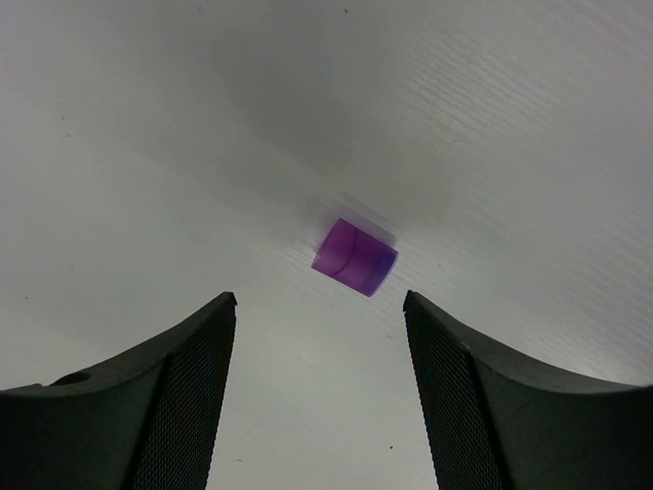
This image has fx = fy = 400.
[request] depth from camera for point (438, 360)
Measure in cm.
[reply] 10.7
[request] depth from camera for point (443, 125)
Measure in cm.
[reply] 16.2
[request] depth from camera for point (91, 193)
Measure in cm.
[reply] 19.0
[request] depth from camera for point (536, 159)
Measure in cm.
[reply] 16.4
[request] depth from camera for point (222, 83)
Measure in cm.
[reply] 16.4
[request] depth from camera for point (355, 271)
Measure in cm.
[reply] 17.6
